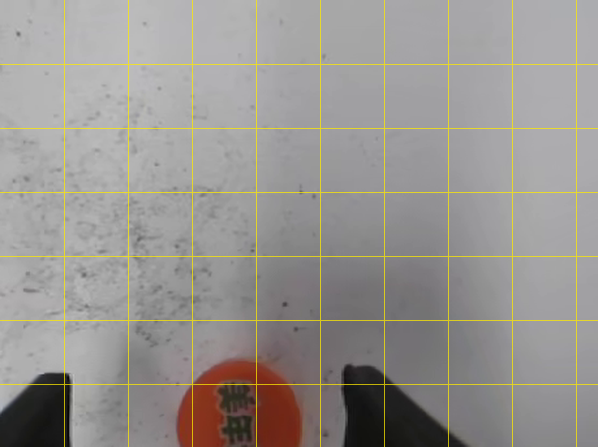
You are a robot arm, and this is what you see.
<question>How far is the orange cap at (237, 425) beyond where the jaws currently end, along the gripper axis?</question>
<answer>2 cm</answer>
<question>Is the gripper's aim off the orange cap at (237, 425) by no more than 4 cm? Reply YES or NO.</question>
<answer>YES</answer>
